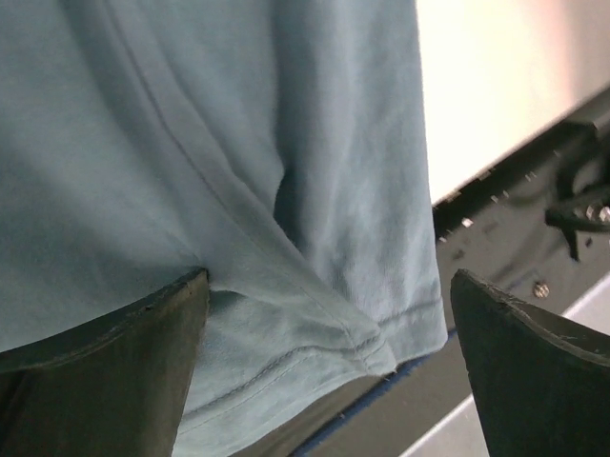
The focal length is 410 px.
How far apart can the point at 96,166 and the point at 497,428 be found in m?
0.14

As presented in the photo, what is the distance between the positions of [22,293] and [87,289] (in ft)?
0.06

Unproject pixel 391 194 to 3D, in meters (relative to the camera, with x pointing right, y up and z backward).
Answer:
(0.036, 0.014, -0.171)

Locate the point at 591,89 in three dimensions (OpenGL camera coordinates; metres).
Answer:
(0.156, 0.076, -0.211)

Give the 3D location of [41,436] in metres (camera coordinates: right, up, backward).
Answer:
(-0.042, -0.033, -0.068)

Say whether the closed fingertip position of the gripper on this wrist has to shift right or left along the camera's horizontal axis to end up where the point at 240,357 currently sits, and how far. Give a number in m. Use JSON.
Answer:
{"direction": "left", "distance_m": 0.035}

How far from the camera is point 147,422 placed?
102 millimetres

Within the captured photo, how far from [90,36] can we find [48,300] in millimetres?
83

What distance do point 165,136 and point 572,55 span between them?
199 mm

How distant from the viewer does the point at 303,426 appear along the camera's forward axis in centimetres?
20.4

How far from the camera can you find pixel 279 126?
5.86 inches

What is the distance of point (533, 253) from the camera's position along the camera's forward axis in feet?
0.76

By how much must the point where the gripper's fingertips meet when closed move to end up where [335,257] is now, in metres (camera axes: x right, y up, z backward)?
(0.004, 0.007, -0.023)

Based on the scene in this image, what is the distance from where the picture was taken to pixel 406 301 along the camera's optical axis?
0.19 m

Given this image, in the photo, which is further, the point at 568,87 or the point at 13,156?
the point at 568,87

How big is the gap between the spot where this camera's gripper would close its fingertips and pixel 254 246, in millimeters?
31

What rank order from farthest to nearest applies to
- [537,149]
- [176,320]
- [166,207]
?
[537,149], [166,207], [176,320]

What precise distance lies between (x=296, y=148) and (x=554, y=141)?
0.15m

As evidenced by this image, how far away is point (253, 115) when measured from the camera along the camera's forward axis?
0.14m

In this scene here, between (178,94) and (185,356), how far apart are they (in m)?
0.08

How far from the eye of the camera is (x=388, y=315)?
7.44 inches

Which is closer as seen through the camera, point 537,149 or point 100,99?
point 100,99

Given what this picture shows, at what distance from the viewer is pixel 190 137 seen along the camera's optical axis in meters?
0.14

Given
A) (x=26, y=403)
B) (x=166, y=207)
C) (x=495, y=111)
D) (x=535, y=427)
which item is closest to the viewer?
(x=26, y=403)

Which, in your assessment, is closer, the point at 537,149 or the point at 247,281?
the point at 247,281

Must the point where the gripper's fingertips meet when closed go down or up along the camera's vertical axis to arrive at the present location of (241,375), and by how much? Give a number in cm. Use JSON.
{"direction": "down", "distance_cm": 4.3}

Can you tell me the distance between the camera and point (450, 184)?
0.631 ft
